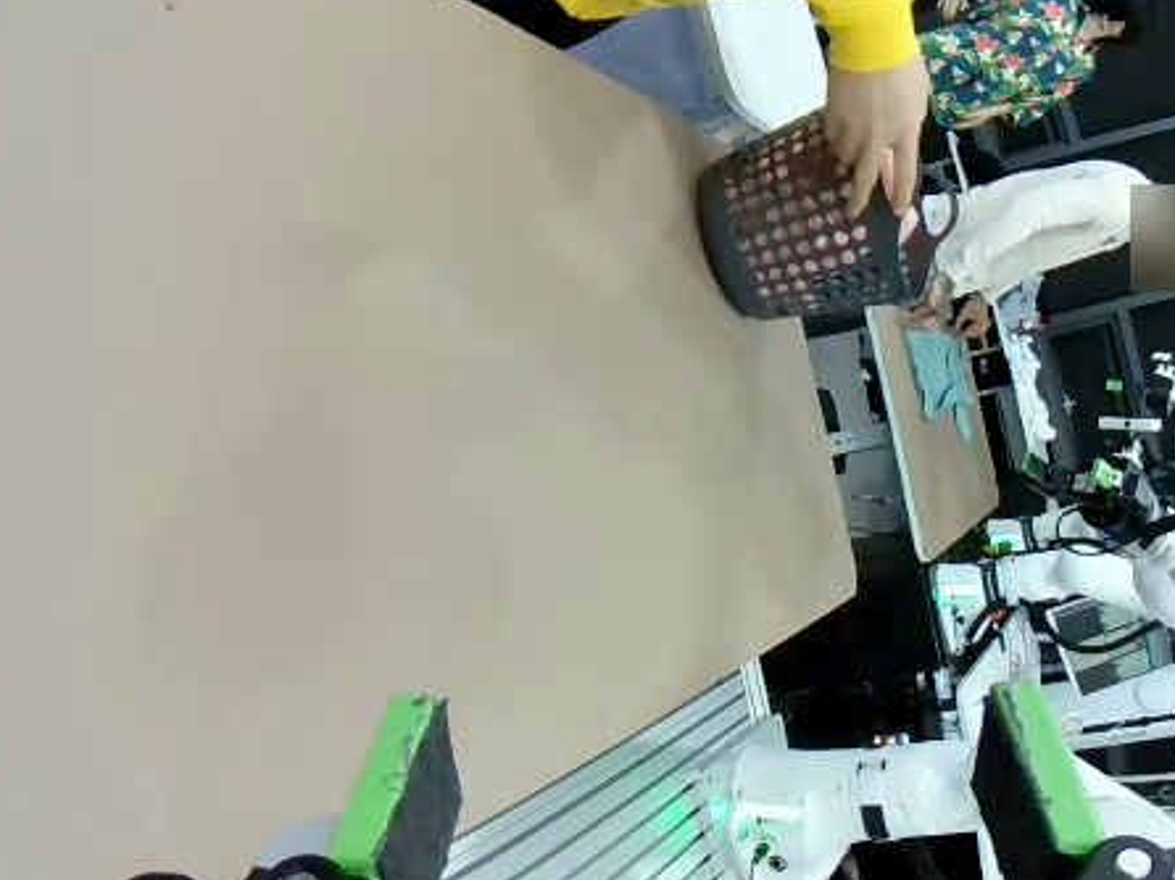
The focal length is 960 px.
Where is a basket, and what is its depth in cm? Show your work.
Pixel: (786, 246)
Edges: (732, 153), (853, 309)
Apparent span = √((853 − 732)² + (309 − 153)²) = 197 px
Physical span ≈ 21.4 cm
Distance from the camera = focal length × physical span ÷ apparent span = 960 × 21.4 ÷ 197 = 104.3 cm
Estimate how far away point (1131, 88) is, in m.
3.939
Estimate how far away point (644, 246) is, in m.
0.893
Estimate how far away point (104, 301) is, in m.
0.377
